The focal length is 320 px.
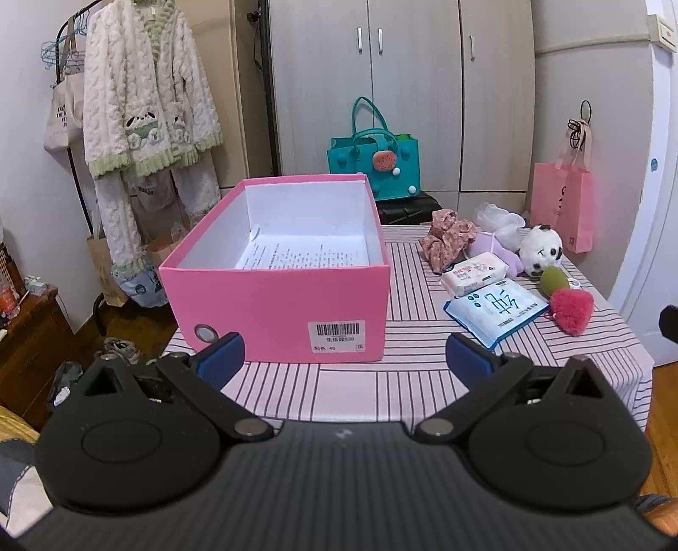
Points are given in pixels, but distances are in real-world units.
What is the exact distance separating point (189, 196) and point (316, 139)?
22.56 inches

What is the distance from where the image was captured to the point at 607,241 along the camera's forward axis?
0.719 m

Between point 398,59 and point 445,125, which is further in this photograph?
point 445,125

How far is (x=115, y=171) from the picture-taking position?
2.363 feet

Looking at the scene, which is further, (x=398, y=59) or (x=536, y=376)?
(x=398, y=59)

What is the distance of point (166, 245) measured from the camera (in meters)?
1.119

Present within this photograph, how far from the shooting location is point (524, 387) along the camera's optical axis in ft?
0.255

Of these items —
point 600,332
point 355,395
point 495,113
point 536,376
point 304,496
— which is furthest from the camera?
point 495,113

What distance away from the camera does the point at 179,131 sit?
934 mm

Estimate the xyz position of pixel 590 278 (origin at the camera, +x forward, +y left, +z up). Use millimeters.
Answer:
(820, -828, -56)

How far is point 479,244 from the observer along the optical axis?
0.431 metres

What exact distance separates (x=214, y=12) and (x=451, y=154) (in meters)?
1.146

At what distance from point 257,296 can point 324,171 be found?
981 mm

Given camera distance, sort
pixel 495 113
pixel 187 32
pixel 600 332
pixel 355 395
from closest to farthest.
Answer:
pixel 355 395 < pixel 600 332 < pixel 187 32 < pixel 495 113

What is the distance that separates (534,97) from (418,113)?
21.22 inches

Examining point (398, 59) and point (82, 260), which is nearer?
point (398, 59)

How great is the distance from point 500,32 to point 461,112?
1.347 feet

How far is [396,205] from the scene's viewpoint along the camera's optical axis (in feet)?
3.436

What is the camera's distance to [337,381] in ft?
0.924

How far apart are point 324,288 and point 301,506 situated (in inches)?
8.74

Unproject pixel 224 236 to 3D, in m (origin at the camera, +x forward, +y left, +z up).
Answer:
(0.422, 0.165, 0.035)

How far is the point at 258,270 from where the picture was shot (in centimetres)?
25.0

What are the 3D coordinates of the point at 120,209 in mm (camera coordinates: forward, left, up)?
(793, 685, 163)
